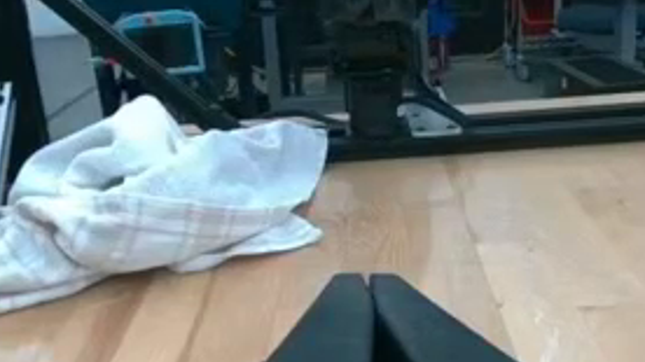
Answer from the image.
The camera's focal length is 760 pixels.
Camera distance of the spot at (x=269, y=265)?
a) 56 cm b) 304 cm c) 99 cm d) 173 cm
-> a) 56 cm
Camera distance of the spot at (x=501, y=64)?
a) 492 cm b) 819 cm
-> a) 492 cm
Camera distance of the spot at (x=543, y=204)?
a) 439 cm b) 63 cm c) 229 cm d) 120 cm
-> b) 63 cm
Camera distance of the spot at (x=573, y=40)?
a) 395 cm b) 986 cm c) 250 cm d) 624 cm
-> a) 395 cm
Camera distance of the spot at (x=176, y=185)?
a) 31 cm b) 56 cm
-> b) 56 cm
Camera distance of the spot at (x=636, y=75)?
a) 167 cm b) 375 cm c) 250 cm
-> c) 250 cm
